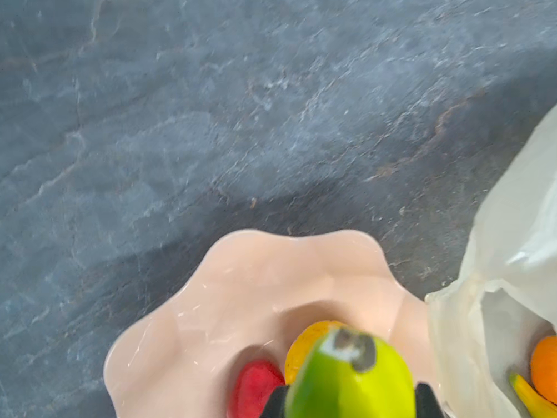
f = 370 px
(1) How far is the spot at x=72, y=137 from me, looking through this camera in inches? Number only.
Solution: 13.3
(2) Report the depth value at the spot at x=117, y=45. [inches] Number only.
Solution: 13.7
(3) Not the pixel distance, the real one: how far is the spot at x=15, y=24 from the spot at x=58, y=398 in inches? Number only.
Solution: 10.9
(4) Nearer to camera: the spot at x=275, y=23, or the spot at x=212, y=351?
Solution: spot at x=212, y=351
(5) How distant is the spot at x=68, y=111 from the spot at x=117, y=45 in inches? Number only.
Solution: 2.6
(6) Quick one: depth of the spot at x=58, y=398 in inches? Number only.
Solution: 12.5
